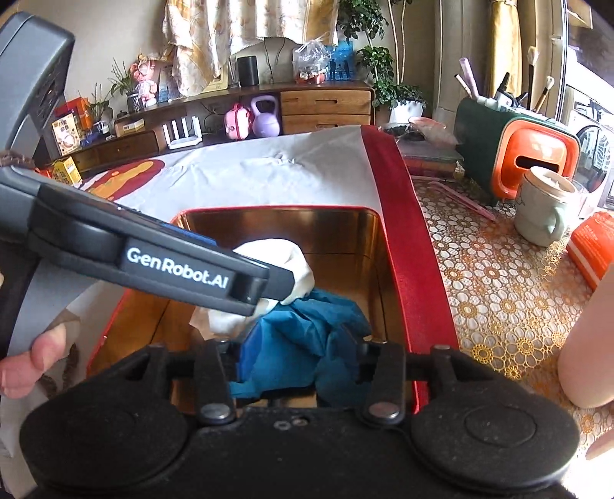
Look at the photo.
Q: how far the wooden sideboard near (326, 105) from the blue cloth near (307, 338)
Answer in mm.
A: 1554 millimetres
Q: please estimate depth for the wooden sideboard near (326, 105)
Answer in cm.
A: 142.3 centimetres
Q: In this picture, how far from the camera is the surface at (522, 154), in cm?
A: 28.5 centimetres
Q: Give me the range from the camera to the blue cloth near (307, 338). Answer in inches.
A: 7.0 inches
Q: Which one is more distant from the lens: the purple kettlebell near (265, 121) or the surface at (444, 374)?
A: the purple kettlebell near (265, 121)
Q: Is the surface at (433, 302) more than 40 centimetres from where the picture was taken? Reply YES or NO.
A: NO
